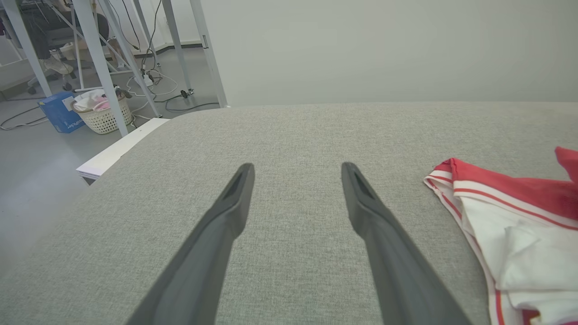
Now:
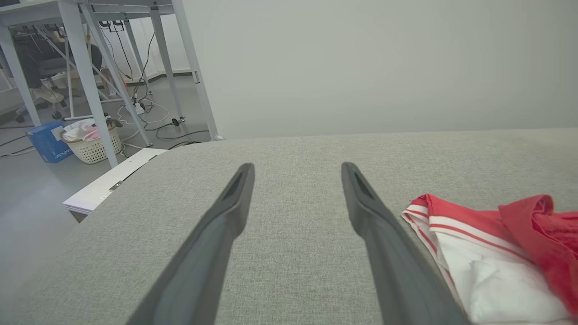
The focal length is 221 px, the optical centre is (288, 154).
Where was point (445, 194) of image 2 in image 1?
[471, 161]
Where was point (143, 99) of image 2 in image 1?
[151, 70]
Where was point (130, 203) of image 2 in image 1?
[140, 165]
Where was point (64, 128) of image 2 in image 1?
[74, 98]
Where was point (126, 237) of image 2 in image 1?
[136, 196]
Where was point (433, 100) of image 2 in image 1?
[457, 70]
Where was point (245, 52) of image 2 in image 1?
[256, 13]
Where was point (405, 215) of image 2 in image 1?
[428, 180]
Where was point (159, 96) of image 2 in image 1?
[167, 68]
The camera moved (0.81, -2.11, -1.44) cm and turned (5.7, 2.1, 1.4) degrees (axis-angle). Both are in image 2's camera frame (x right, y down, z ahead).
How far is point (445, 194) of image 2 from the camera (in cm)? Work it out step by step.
In image 1: (471, 161)
Lens distortion: small
Corrected for the turn = (471, 161) rotated by (-5.7, -2.1, -1.4) degrees = (459, 178)
Parallax in y = 178 - 194 = -16 px
Pixels from centre = 178 - 154 = 24 px
Depth = (focal length * move down - pixels from centre * move ahead) / parallax = (221 * (-2.11) - 24 * (-1.44)) / (-16) = (-466.31 - (-34.56)) / (-16) = -431.75 / (-16) = 27.0 cm
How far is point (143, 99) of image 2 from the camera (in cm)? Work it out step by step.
In image 1: (151, 70)
Lens distortion: small
Corrected for the turn = (151, 70) rotated by (-5.7, -2.1, -1.4) degrees = (142, 96)
Parallax in y = 96 - 99 = -3 px, too small to triangulate
Depth by eye: about 217.2 cm
